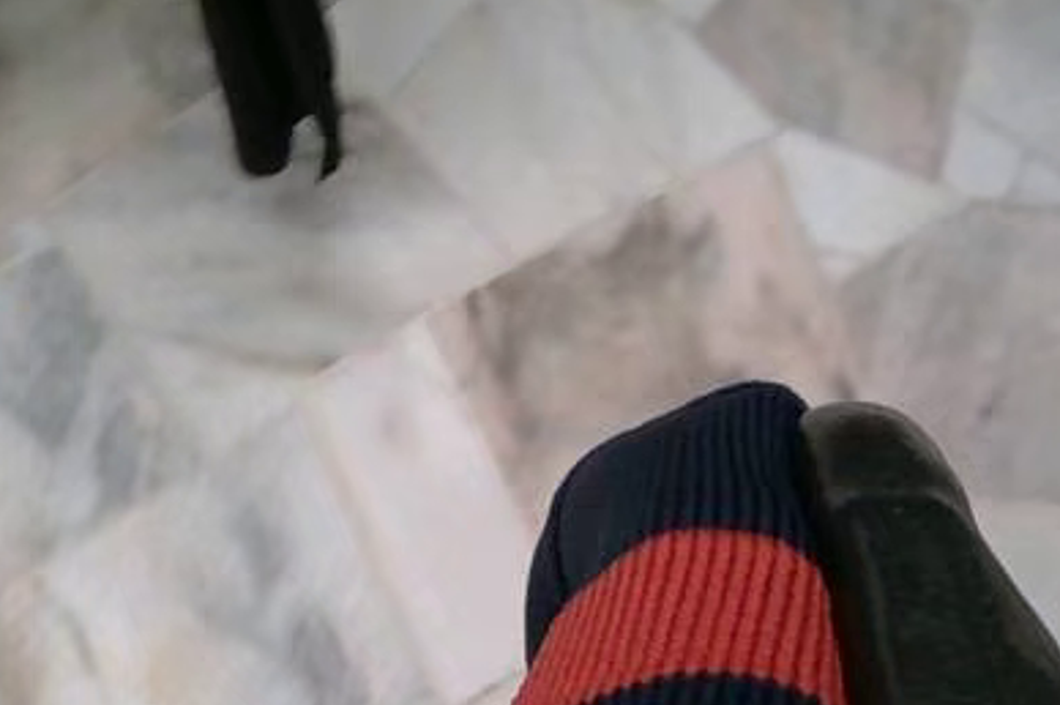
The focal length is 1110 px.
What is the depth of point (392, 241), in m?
0.983
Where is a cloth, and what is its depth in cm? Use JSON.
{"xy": [280, 58], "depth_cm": 79.1}
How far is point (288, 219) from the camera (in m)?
0.985
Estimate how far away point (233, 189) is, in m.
0.992
